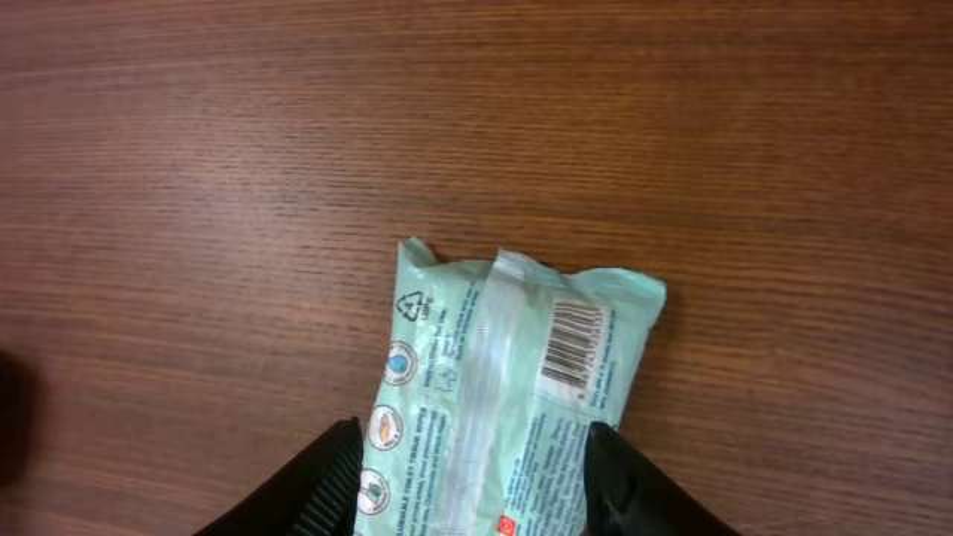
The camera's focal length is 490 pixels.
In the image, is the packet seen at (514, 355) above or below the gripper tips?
above
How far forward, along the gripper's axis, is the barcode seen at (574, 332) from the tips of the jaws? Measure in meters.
0.041 meters
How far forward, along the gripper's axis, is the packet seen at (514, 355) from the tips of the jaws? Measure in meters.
0.039 meters
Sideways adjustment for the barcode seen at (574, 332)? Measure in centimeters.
right 2.8 centimeters
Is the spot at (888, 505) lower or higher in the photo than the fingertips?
lower
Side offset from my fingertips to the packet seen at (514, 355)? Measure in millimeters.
right 12 millimeters
